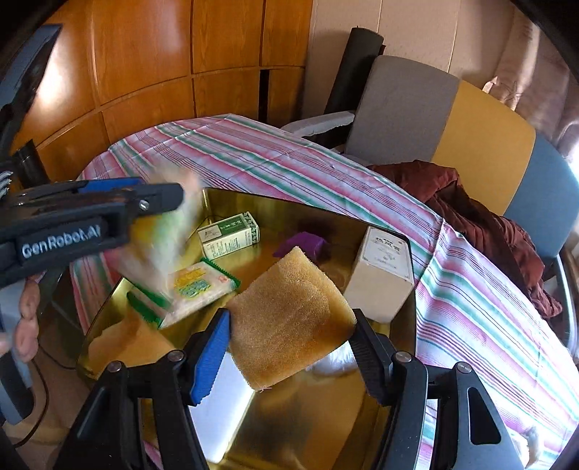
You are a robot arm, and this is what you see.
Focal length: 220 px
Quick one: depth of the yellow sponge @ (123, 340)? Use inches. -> 5.2
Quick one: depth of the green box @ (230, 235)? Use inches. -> 9.8
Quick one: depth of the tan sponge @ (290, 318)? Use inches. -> 4.2
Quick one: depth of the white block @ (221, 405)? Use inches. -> 5.5
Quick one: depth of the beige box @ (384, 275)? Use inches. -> 6.4
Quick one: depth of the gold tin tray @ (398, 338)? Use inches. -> 7.0
